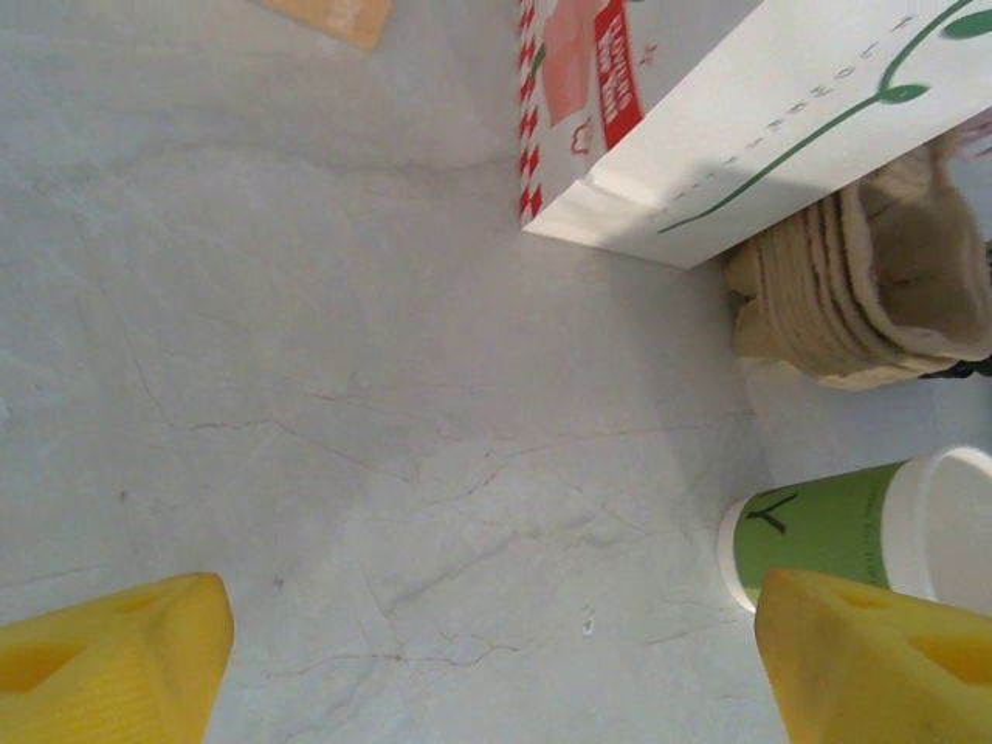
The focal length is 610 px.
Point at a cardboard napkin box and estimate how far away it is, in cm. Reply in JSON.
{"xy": [684, 124], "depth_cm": 22.7}
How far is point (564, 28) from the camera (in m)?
0.29
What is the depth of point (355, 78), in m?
0.29
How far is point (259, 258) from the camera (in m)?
0.25
